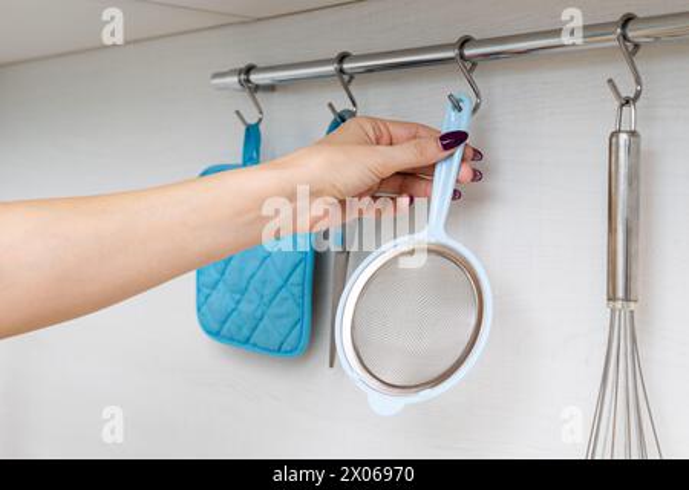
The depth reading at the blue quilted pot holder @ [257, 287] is 1216 mm.
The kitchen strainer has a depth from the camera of 1049 mm.
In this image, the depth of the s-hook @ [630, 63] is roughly 964 mm.
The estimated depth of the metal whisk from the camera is 998 mm.
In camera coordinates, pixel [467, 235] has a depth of 1106 mm.
